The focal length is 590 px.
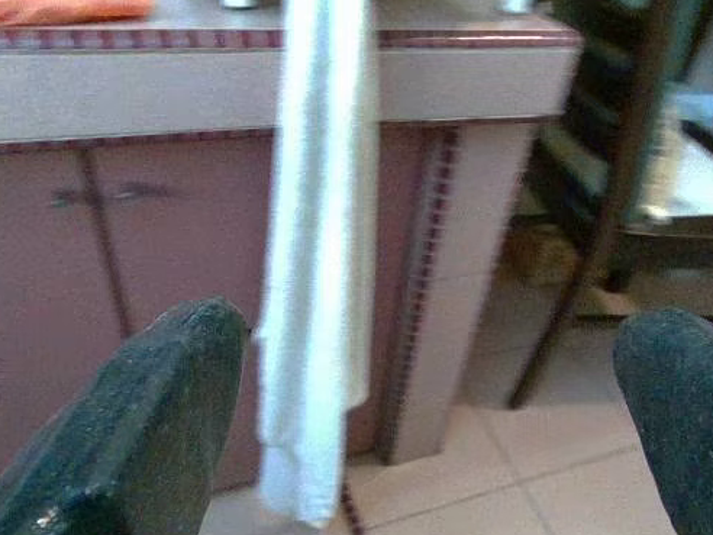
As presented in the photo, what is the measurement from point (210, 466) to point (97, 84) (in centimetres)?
41.6

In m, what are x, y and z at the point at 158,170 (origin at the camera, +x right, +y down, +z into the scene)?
(-0.176, -0.086, 0.535)

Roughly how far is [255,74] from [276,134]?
5.6 cm

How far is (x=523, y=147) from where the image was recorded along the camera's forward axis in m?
0.628

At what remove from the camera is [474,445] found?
1.005 meters

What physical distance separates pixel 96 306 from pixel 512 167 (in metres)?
0.463

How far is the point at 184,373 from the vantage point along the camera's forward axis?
0.075m

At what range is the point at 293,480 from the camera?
31.15 inches

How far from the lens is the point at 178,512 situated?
0.074 m

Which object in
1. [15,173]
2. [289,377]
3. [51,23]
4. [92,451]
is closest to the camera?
[92,451]

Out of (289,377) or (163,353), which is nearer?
(163,353)

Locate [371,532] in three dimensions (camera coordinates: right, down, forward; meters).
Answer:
(0.024, 0.410, 0.888)

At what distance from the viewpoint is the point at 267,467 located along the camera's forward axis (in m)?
0.806

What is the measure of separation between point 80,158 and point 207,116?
0.127m

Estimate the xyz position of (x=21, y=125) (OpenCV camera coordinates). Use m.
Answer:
(-0.241, -0.102, 0.435)

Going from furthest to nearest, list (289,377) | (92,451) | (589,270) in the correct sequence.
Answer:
(589,270) → (289,377) → (92,451)

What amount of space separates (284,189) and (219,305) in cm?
42.1

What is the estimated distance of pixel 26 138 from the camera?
17.39 inches

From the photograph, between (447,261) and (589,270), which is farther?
(589,270)

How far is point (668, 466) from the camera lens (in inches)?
3.24

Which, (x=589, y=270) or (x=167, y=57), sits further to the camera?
(x=589, y=270)

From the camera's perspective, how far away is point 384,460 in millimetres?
975

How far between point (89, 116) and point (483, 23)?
340mm
